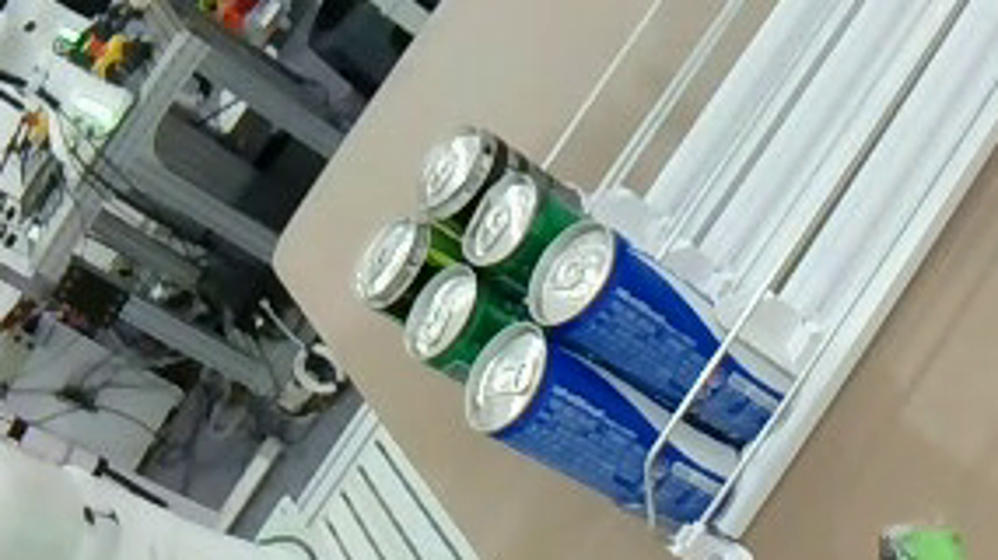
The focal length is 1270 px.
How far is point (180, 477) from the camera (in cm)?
325.7
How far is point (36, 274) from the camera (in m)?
2.473
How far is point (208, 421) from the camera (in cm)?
327.0
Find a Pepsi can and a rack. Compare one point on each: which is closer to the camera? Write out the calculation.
Pepsi can: at (541, 400), depth ≈ 53.0 cm
Rack: at (821, 127), depth ≈ 69.6 cm
Depths: 53.0 < 69.6
Closer: Pepsi can
